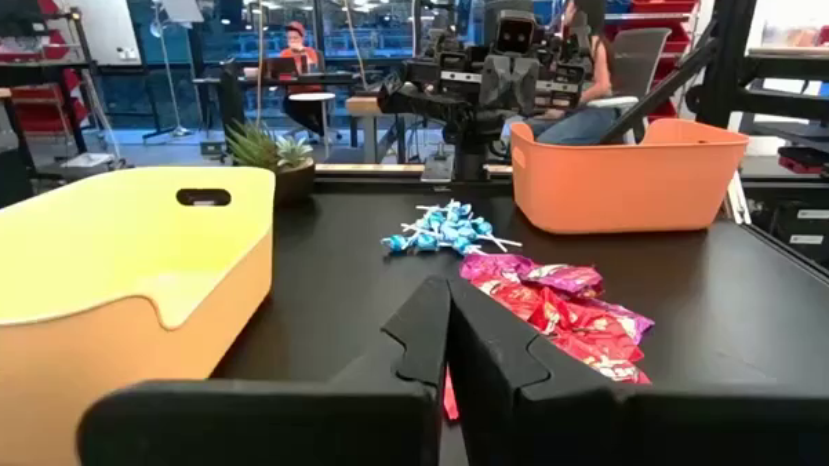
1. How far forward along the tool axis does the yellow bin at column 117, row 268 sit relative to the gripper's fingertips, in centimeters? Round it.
29cm
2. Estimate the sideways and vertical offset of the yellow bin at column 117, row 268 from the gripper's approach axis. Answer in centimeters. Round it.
left 29cm, then down 13cm
